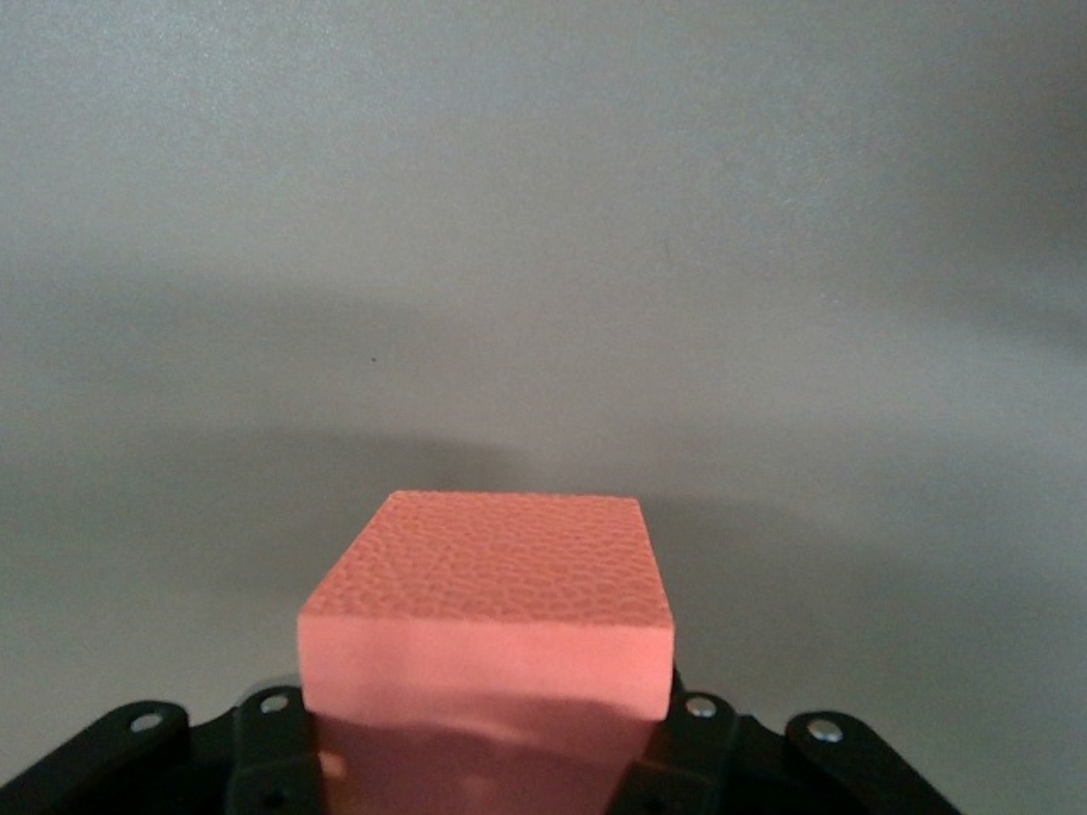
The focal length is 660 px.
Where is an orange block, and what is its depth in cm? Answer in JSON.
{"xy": [488, 635], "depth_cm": 10.2}
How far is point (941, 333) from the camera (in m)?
0.232
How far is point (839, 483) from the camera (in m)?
0.246
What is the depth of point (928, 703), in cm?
27.0
